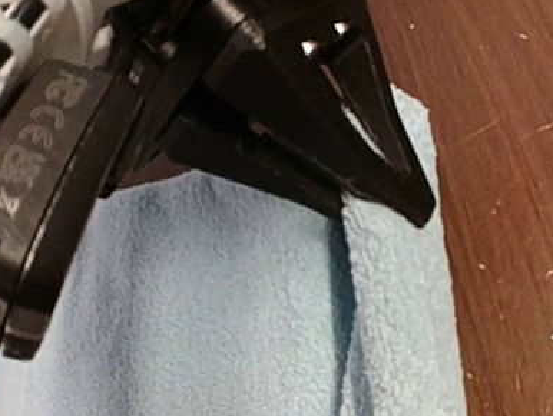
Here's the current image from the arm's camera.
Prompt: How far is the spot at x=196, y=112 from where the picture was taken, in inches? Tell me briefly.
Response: It's roughly 5.3 inches from the lens.

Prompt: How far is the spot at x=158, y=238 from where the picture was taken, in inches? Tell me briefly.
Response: It's roughly 8.5 inches from the lens.

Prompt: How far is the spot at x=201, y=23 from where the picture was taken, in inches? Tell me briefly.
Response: It's roughly 4.3 inches from the lens.

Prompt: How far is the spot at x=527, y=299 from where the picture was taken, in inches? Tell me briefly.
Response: It's roughly 5.5 inches from the lens.

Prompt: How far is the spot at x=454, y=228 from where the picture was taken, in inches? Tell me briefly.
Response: It's roughly 6.5 inches from the lens.

